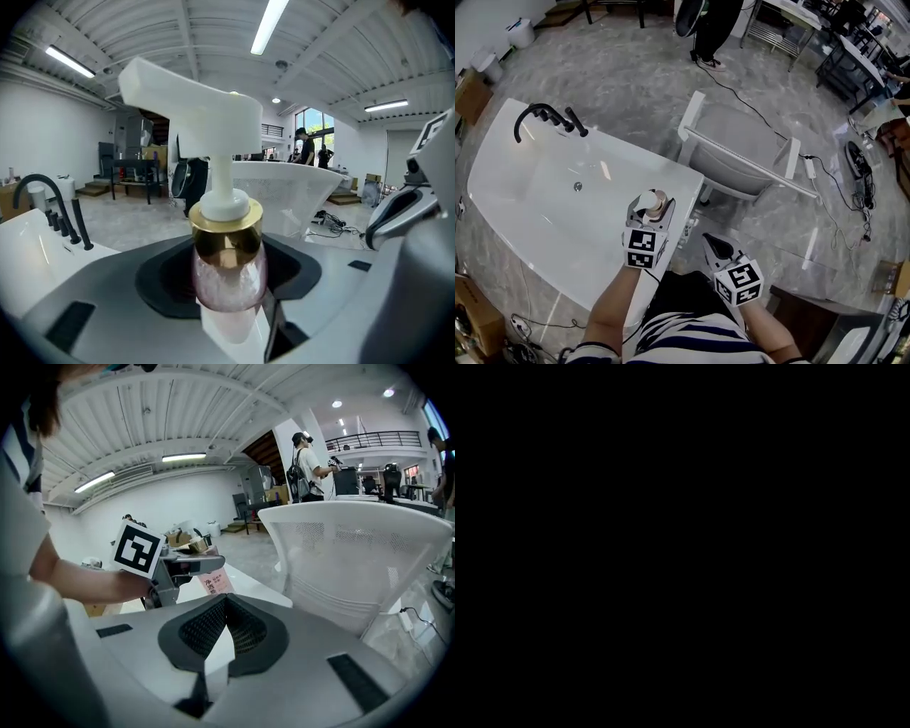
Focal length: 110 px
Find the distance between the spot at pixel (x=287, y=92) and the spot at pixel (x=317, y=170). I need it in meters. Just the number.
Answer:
3.22
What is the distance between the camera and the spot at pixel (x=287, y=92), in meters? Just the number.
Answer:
2.21
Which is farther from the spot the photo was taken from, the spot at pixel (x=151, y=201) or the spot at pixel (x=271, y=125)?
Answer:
spot at pixel (x=271, y=125)
